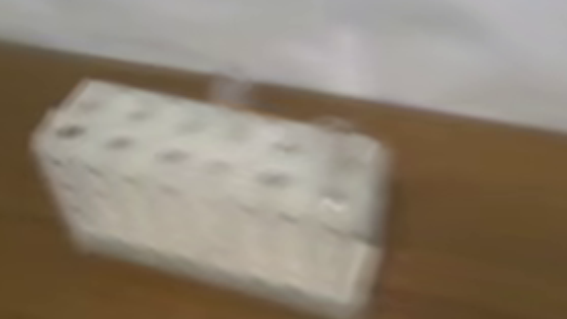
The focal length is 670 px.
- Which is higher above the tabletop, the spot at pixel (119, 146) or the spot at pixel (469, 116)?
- The spot at pixel (119, 146).
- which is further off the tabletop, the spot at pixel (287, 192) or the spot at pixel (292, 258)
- The spot at pixel (287, 192).
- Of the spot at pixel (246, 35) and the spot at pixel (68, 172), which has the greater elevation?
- The spot at pixel (68, 172).
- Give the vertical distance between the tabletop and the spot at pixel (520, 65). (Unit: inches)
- 2.1 inches.
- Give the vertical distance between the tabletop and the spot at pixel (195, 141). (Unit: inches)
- 3.5 inches.
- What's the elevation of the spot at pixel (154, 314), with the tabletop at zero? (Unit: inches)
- 0.0 inches.
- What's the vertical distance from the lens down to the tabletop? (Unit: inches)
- 12.6 inches.
